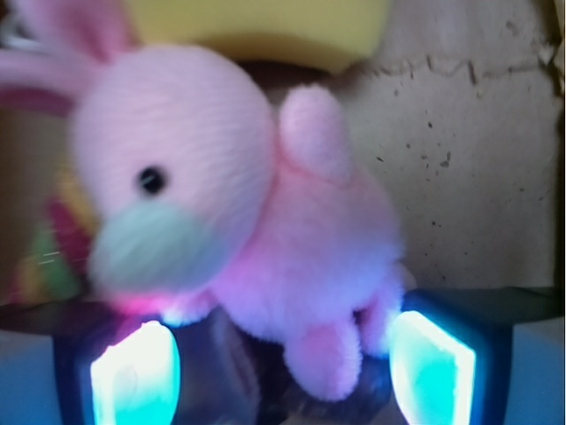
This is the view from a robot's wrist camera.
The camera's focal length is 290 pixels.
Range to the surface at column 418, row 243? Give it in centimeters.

roughly 8.3 centimeters

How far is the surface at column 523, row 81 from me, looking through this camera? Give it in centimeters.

roughly 7.4 centimeters

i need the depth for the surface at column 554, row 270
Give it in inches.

roughly 3.1 inches

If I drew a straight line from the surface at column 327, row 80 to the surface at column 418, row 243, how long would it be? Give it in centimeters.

roughly 5.3 centimeters

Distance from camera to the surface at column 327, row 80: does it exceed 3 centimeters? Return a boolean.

true

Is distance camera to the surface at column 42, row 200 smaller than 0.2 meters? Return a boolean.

true

